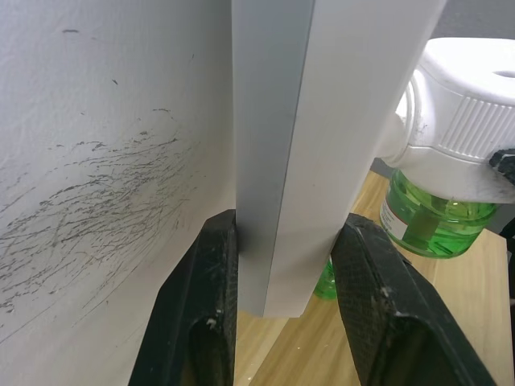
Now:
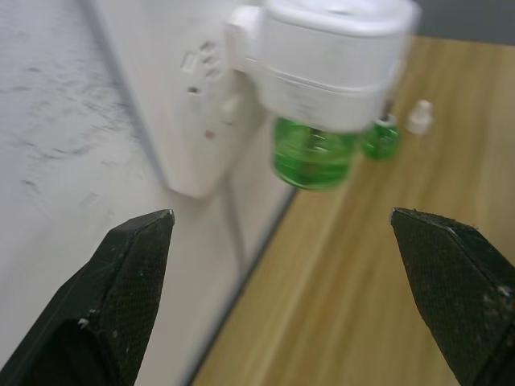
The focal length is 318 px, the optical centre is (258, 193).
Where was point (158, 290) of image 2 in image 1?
on the gripper
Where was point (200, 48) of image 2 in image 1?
moved
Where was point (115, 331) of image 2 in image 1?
on the gripper
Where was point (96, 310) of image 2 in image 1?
on the gripper
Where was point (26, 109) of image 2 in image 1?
out of view
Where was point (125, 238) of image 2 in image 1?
on the gripper
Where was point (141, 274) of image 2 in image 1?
on the gripper
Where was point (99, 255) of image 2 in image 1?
on the gripper
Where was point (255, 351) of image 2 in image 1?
out of view
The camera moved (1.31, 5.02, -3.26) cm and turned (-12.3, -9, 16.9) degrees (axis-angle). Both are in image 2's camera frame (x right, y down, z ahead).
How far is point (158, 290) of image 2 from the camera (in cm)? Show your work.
Same point in image 1: it moves with the camera, so can't triangulate
Depth by eye ≈ 8.6 cm
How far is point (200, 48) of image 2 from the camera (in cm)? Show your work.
Same point in image 1: it moved, so can't triangulate
Depth by eye ≈ 13.3 cm
